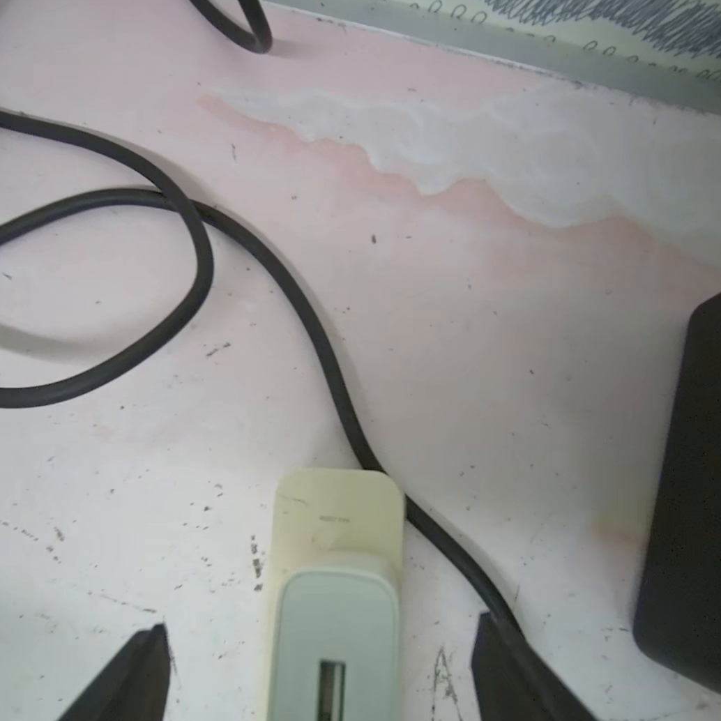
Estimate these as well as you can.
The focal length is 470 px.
Relative to my fingertips, how far to the side is the white plug near <337, 685> in mm?
Answer: 4 mm to the right, roughly.
